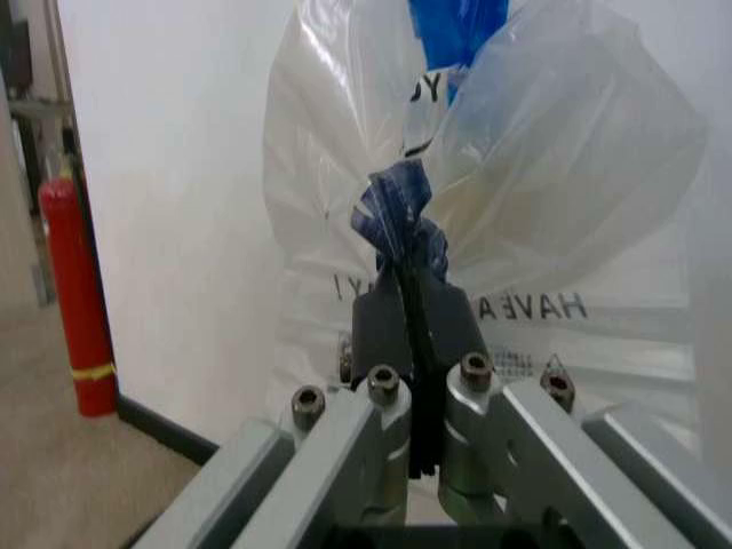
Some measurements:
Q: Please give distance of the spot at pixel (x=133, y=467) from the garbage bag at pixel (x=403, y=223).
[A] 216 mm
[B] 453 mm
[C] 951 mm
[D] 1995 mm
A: C
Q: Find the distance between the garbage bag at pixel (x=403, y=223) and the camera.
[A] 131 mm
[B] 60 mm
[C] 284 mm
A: A
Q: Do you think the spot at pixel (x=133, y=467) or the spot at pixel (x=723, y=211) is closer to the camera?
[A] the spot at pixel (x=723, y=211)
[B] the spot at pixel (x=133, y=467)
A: A
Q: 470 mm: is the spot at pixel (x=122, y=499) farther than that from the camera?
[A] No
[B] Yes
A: B
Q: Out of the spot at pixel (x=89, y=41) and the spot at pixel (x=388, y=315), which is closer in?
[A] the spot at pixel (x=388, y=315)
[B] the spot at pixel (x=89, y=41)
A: A
